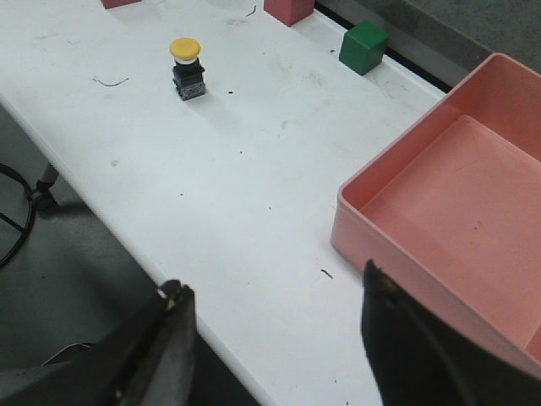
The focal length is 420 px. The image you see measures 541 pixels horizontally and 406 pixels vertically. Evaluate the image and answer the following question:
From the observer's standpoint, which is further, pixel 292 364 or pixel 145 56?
pixel 145 56

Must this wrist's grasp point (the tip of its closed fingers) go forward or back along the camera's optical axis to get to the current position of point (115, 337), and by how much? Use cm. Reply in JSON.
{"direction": "back", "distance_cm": 3.4}

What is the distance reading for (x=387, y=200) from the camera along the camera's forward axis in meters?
0.503

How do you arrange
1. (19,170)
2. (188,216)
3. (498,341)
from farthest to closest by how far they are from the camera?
(19,170) → (188,216) → (498,341)

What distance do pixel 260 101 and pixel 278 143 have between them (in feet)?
0.258

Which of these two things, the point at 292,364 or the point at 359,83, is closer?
the point at 292,364

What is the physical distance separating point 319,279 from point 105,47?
1.505ft

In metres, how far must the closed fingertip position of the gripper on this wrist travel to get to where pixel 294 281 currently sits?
0.336

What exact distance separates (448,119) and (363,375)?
33.2 cm

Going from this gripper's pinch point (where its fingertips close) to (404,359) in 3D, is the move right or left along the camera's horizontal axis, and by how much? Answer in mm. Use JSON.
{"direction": "right", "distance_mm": 24}

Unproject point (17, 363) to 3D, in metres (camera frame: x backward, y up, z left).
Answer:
(-1.063, -0.431, 0.636)

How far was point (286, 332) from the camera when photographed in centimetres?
41.6

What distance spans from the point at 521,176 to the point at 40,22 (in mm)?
719

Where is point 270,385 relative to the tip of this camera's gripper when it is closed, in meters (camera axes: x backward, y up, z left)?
(-0.273, -0.147, 0.000)

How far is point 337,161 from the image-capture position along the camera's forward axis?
53.6 centimetres

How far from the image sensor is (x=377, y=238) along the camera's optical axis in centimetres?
38.1

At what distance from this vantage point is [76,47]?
61.4cm

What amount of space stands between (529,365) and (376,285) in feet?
1.015

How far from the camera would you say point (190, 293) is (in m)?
0.113

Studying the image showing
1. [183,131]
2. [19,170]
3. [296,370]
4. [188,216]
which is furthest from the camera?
[19,170]

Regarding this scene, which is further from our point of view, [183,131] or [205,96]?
[205,96]

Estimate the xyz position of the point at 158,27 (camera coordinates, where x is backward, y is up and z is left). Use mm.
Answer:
(-653, 258, 171)

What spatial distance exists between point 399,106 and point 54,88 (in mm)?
476

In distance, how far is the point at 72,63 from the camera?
59.7 cm

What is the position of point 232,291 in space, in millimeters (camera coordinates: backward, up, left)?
(-435, -103, 37)

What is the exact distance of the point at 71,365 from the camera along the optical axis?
0.073 m

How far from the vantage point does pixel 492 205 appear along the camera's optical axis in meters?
0.508
